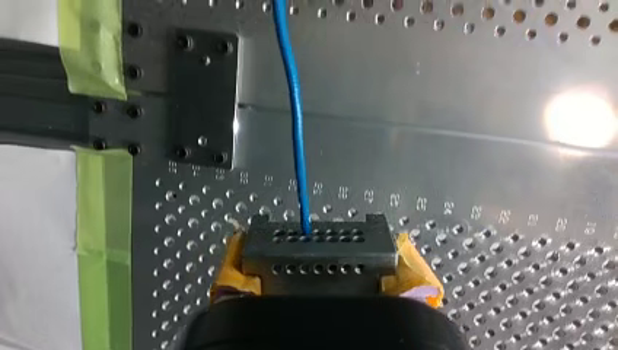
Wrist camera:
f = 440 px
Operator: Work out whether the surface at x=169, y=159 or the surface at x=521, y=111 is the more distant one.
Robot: The surface at x=169, y=159
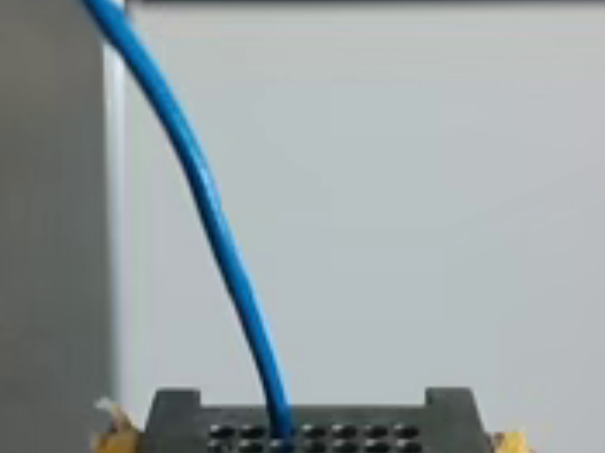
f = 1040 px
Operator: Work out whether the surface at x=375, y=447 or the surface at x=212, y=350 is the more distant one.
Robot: The surface at x=212, y=350
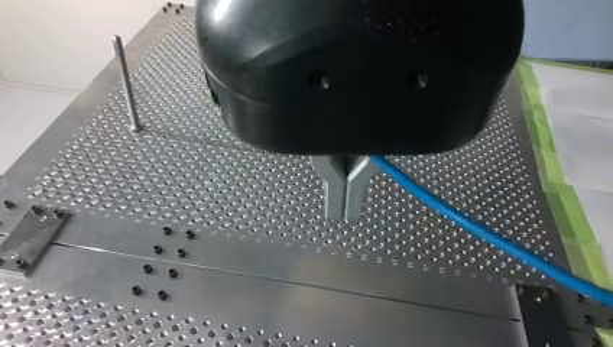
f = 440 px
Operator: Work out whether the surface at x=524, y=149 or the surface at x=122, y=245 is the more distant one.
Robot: The surface at x=524, y=149
